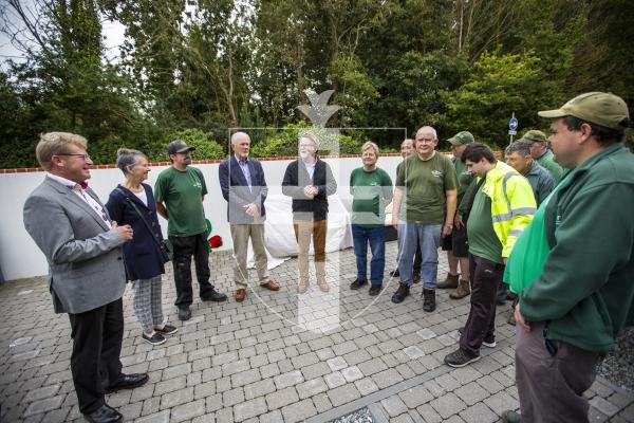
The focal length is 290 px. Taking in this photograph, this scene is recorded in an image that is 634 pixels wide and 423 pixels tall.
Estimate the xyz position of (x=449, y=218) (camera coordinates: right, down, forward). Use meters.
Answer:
(1.51, 0.08, 3.29)

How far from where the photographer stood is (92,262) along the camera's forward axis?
193 centimetres

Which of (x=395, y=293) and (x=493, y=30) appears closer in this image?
(x=395, y=293)

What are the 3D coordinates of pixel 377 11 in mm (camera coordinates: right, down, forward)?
(2405, -7925, 11445)

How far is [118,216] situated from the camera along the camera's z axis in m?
2.52

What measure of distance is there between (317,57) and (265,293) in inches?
324

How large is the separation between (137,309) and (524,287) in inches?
124

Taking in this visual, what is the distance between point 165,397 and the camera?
7.33 feet

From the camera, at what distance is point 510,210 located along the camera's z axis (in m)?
2.14

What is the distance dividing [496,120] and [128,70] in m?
14.7

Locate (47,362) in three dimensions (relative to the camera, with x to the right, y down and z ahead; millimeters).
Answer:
(-2511, 1400, 2689)

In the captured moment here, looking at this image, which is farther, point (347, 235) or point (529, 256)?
point (347, 235)

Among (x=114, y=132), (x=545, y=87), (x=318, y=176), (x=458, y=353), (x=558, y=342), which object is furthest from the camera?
(x=545, y=87)

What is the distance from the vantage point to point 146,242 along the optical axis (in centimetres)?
267

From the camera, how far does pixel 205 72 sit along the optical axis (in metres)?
10.1

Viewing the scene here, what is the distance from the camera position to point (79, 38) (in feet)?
26.1

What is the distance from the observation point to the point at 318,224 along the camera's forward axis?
362 centimetres

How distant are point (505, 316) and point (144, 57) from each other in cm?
1322

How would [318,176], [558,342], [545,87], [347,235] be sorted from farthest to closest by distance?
1. [545,87]
2. [347,235]
3. [318,176]
4. [558,342]

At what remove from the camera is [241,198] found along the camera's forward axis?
3461 mm

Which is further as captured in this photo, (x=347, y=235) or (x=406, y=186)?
(x=347, y=235)

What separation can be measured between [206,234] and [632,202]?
11.6 ft

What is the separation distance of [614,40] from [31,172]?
90.7ft
